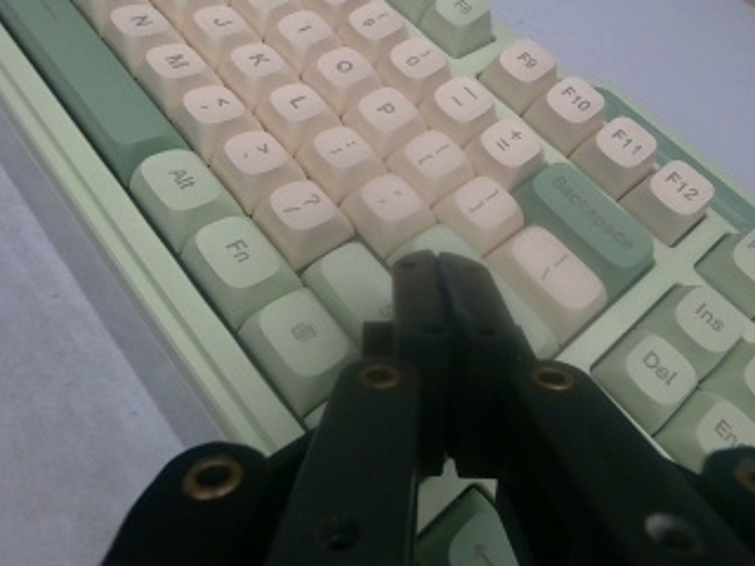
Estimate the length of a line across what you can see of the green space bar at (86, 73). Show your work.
Real size ≈ 1.7 cm
Edges: (58, 95), (113, 54)
Apparent size = √((113 − 58)² + (95 − 54)²) = 69 px
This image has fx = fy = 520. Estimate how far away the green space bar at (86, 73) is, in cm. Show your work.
Depth = focal length × real size / apparent size = 520 × 1.7 / 69 = 12.8 cm
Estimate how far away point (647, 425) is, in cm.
11.1
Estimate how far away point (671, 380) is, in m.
0.11
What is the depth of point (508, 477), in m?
0.07
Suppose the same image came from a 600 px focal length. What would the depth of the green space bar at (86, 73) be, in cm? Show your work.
Depth = focal length × real size / apparent size = 600 × 1.7 / 69 = 14.8 cm
